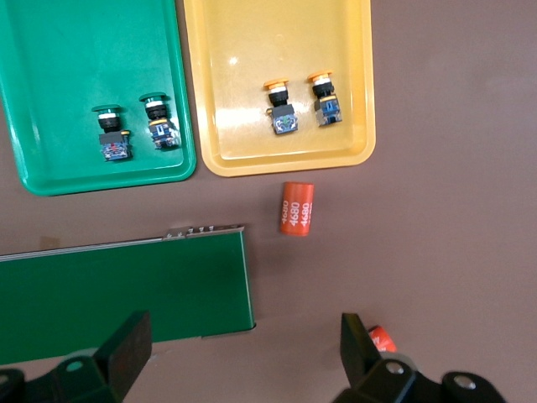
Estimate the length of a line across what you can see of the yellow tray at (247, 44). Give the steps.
True size ≈ 26.3 cm
Opposite edges: (195, 88), (372, 81)
Size in the image = sqrt((372 - 195)^2 + (88 - 81)^2) = 177 px
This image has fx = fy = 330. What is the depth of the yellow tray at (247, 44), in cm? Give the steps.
Distance from the camera = focal length * true size / size in the image = 330 * 26.3 / 177 = 49.0 cm
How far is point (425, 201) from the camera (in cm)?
55.0
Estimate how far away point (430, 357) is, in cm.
59.6
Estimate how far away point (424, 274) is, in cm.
57.0
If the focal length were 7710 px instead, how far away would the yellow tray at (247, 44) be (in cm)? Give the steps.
Distance from the camera = focal length * true size / size in the image = 7710 * 26.3 / 177 = 1145.6 cm
